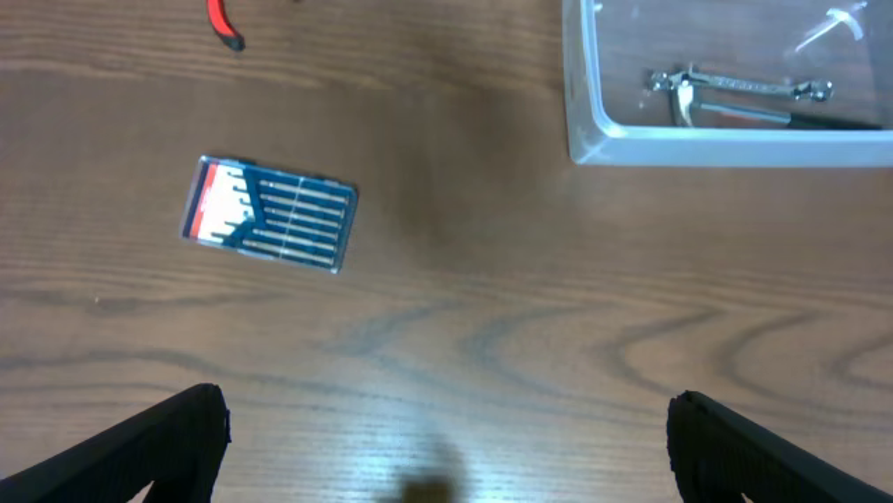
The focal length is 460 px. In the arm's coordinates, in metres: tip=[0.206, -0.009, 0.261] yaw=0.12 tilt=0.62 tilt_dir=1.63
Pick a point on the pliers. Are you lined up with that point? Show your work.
Pliers: at (225, 30)
Spot straight below the gripper: (433, 349)
Gap right in the image ≈ -0.185 m
Gap up in the image ≈ 0.268 m
Image right, in the arm's axes = (cos(yaw), sin(yaw)) = (cos(0.12), sin(0.12)) = (0.993, 0.120)
Image up, in the arm's axes = (-sin(yaw), cos(yaw)) = (-0.120, 0.993)
Move = gap right × image right + gap up × image up = -0.185 × (0.993, 0.120) + 0.268 × (-0.120, 0.993) = (-0.216, 0.244) m
Target = tip + move = (0.206, -0.009) + (-0.216, 0.244) = (-0.010, 0.235) m
Distance to move = √((-0.216)² + 0.244²) = 0.326 m
Lined up (within 0.02 m)? 0.326 ≥ 0.02, so no
